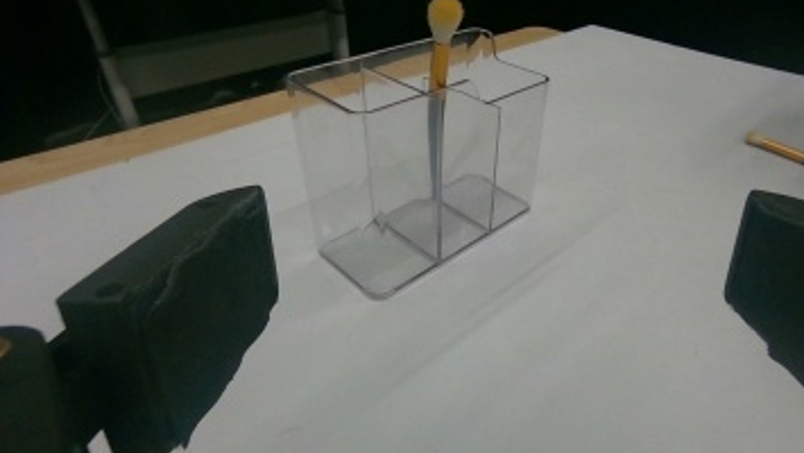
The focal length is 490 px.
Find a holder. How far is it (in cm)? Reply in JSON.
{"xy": [417, 157], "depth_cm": 22.0}
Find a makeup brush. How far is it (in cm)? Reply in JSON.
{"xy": [757, 139], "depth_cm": 40.3}
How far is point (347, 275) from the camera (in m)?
0.259
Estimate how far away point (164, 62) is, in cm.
149.7
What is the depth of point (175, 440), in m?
0.066
